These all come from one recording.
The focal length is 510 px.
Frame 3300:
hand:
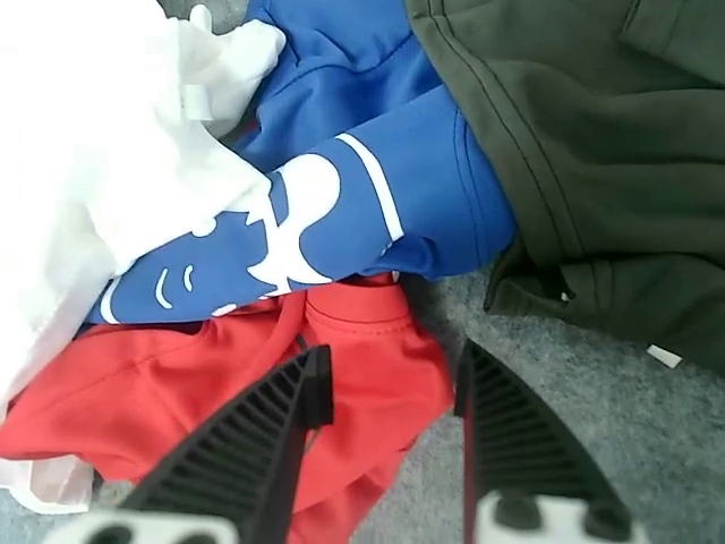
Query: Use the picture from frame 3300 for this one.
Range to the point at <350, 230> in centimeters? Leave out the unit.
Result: 19.6
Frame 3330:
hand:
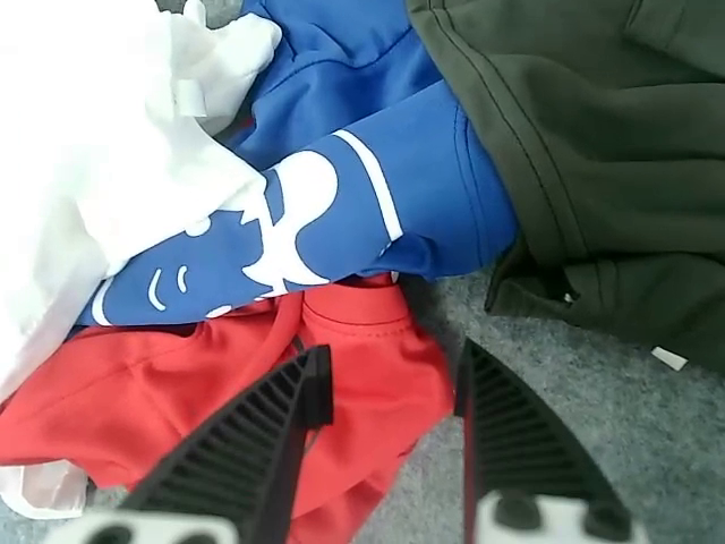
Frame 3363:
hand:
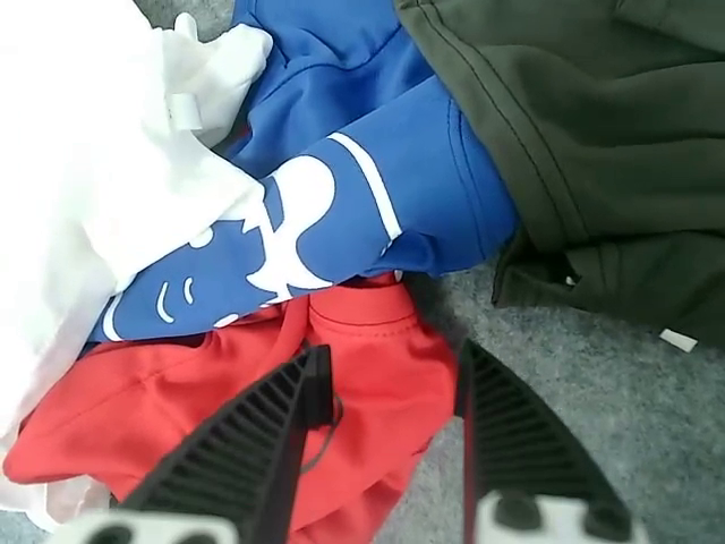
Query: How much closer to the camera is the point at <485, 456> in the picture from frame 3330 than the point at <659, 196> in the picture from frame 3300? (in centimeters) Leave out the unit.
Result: 10.8
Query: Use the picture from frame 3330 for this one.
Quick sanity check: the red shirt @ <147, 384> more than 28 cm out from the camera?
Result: no
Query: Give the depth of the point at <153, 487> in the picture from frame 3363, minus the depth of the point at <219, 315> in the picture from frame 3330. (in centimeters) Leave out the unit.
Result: -12.7
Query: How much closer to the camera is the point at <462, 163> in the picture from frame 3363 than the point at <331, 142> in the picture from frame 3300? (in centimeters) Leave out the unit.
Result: 2.8
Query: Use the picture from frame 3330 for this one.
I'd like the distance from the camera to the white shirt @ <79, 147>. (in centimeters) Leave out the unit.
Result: 19.8
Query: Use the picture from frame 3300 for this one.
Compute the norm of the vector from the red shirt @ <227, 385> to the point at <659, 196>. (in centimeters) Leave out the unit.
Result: 18.9
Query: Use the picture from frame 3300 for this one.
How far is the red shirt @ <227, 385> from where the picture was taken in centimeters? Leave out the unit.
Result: 21.6
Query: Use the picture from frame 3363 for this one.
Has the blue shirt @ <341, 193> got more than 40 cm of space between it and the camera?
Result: no
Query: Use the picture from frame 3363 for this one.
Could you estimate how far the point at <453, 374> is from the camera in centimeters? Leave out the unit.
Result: 20.7
